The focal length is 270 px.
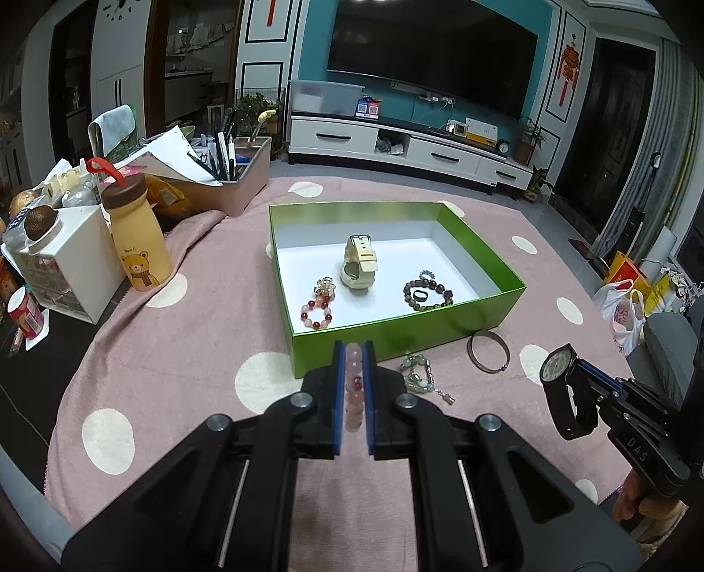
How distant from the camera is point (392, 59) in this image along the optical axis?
1476 mm

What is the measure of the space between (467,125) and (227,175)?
216.9 cm

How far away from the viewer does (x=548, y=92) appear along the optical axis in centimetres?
153.9

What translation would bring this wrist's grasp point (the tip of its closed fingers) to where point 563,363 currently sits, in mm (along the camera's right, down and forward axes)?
(146, 23, 7)

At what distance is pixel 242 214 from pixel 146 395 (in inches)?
13.21

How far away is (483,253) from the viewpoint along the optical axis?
13.60 inches

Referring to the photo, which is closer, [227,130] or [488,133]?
[227,130]

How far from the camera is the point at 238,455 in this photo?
62 mm

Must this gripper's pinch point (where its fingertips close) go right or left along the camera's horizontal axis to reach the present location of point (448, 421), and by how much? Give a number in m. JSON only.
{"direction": "right", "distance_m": 0.027}

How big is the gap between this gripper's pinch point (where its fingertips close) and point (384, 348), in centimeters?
12.5

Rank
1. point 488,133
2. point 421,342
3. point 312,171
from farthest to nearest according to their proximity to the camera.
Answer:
point 488,133, point 312,171, point 421,342

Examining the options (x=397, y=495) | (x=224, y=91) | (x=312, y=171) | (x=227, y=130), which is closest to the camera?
(x=397, y=495)

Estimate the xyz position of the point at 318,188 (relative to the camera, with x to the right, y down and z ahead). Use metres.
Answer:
(-0.069, -0.189, 0.541)

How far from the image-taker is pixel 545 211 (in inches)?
84.40

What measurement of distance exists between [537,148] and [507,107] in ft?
1.90

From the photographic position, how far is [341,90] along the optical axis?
145.4 centimetres

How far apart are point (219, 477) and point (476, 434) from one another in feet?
0.23

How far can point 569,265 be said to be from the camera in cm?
142.5

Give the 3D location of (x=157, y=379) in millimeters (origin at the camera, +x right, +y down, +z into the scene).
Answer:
(-194, 100, 205)

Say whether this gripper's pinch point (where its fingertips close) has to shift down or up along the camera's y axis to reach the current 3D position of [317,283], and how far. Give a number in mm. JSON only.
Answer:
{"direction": "up", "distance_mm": 30}

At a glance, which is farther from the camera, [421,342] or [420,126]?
[420,126]

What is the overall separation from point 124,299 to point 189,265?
108mm

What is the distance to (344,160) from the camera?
182.8 centimetres

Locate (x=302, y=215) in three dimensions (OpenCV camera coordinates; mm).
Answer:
(-66, -84, 351)

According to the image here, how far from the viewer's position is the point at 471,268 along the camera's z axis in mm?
371

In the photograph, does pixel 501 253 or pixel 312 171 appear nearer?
pixel 501 253

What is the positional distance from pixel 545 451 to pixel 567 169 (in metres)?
3.13
